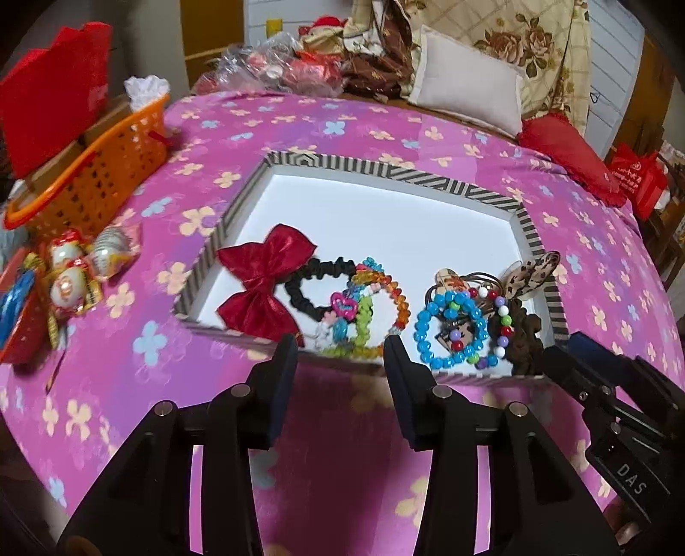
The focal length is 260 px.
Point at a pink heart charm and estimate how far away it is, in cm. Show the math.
Position in the image: (343, 307)
Opposite edges: (330, 299), (356, 313)
Span in the image = √((356 − 330)² + (313 − 299)²) = 30 px
Physical span ≈ 2.2 cm
Distance from the camera = focal length × physical span / span in the image = 260 × 2.2 / 30 = 19.1 cm
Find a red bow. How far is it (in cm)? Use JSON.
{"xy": [260, 285], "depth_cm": 19.9}
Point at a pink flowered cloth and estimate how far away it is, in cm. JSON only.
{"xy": [128, 351], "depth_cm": 17.4}
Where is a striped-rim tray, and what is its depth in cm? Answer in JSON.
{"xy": [385, 171], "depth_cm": 28.5}
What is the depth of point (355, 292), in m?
0.20
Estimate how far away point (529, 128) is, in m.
0.59
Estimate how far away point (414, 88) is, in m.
0.64
